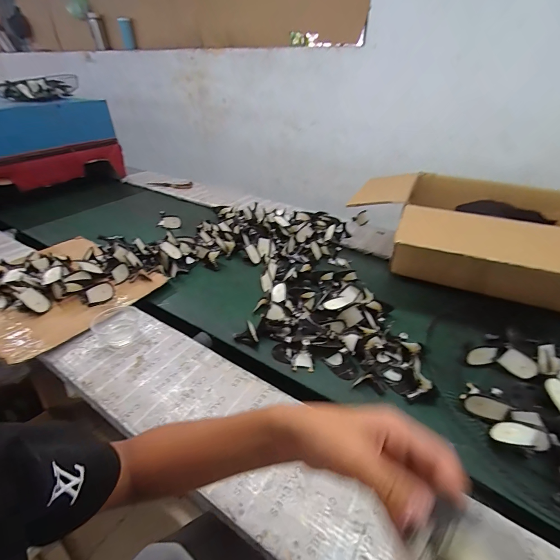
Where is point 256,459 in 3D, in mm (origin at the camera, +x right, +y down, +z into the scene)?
(-24, 184, 314)

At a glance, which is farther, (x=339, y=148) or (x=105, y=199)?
(x=339, y=148)

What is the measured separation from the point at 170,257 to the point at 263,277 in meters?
0.284

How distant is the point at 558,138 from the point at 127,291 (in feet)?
6.438

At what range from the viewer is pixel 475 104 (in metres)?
1.562

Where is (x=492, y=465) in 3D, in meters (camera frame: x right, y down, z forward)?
(0.328, 0.286, 0.471)

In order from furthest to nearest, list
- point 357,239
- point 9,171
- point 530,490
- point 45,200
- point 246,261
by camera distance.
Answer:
point 45,200 > point 9,171 > point 357,239 > point 246,261 > point 530,490

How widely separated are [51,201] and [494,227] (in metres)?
1.622

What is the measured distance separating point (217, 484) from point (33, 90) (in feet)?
5.835

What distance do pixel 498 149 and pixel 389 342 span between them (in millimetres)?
1533

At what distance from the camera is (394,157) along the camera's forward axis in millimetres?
1765

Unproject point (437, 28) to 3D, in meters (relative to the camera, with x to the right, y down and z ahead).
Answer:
(0.745, -1.185, 1.441)

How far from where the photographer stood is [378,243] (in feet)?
3.300

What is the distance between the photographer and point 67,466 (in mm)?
274

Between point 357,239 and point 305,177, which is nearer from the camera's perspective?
point 357,239

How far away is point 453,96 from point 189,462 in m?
1.957

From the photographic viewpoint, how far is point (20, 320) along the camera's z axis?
26.88 inches

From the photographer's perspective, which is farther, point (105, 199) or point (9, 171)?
point (105, 199)

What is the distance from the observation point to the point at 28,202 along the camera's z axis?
4.194 feet

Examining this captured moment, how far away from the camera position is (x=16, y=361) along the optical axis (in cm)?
58.5

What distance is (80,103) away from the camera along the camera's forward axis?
1.404m

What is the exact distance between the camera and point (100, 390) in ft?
1.807

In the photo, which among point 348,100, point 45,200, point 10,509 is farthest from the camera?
point 348,100
